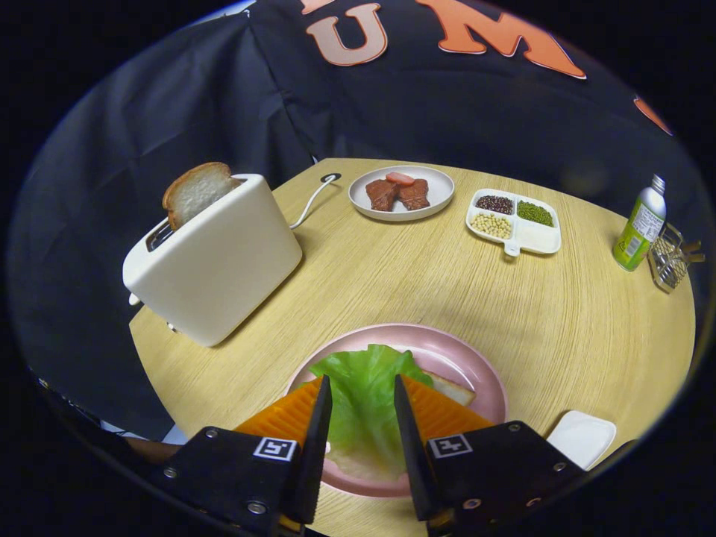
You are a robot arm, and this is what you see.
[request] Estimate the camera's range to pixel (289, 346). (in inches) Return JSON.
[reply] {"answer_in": 11}
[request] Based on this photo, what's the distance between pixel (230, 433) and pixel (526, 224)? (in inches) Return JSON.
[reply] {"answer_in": 17}
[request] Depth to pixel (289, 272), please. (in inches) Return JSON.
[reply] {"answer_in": 14}
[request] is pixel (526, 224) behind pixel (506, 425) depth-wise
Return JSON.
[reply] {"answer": true}
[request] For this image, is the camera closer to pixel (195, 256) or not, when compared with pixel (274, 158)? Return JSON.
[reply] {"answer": true}
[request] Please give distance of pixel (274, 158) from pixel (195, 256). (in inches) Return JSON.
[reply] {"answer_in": 35}
